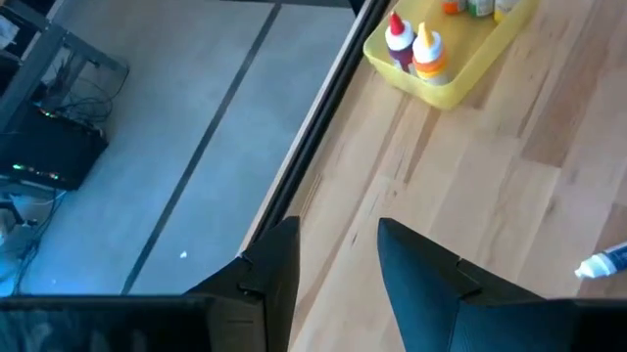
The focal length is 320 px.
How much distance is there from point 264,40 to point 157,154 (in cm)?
100.5

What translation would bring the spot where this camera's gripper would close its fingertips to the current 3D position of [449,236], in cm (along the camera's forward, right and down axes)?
(23.3, 13.5, 4.3)

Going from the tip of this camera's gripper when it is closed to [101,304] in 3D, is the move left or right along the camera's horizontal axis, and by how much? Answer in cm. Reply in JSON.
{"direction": "left", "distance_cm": 3.3}

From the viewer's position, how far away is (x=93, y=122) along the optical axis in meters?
2.474

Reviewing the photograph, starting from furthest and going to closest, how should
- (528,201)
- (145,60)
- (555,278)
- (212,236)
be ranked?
(145,60)
(212,236)
(528,201)
(555,278)

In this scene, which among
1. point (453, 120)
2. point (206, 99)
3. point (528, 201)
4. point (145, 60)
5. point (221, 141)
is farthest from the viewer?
point (145, 60)

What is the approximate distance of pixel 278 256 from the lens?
7.3 cm

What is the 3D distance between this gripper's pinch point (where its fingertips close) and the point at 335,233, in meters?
0.298

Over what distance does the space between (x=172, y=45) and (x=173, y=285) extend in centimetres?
180.8

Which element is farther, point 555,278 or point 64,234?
point 64,234

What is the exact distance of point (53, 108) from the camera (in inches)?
89.67

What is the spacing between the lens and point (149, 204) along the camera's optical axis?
1.937 meters

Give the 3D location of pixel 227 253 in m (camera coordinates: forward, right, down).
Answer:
(1.544, -0.428, 0.364)

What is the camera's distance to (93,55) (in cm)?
245.8

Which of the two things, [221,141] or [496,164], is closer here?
[496,164]

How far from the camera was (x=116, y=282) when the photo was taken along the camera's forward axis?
183.7 cm

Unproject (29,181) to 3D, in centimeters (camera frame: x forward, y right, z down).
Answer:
(212.2, -193.0, 1.5)

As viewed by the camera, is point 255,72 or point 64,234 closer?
point 255,72

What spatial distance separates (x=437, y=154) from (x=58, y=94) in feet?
9.617

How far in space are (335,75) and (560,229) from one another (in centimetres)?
33.0

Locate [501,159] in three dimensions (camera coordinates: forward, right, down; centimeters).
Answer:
(34.4, 20.2, -2.1)

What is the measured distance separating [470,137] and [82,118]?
2.907 metres

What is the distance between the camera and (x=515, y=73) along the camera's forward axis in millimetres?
366

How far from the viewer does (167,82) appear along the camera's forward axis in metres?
2.298

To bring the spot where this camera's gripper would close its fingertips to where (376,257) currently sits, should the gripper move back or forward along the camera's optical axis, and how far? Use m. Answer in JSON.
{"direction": "forward", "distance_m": 0.261}

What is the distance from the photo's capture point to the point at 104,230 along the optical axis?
2.051m

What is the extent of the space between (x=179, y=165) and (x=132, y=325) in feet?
6.764
